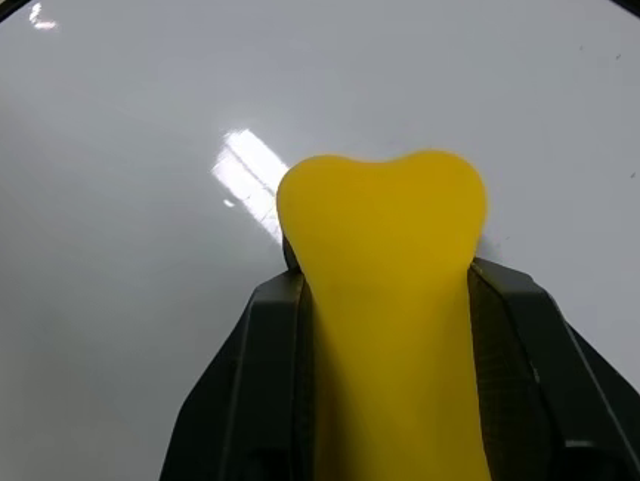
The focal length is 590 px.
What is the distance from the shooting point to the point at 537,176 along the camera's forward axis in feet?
0.385

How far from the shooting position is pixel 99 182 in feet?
0.414

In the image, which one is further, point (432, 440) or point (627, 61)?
point (627, 61)

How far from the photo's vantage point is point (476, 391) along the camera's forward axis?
8.8 cm

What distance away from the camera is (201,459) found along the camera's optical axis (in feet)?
0.204

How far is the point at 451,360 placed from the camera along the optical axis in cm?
8.9

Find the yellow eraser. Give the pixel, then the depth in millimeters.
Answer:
[382,324], 90 millimeters

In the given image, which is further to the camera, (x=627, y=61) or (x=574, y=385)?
(x=627, y=61)

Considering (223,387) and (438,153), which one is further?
(438,153)

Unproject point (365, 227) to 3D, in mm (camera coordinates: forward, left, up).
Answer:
(97, -8, 2)

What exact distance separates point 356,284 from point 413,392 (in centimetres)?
1.9

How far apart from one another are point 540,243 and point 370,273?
0.041 meters

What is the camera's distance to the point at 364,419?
86 mm

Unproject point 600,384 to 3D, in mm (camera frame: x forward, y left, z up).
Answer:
(66, -32, -17)

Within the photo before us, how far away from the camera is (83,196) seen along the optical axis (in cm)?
12.5

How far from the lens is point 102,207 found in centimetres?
12.4

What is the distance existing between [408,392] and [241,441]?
0.108 feet

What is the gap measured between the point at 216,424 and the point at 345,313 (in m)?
0.031
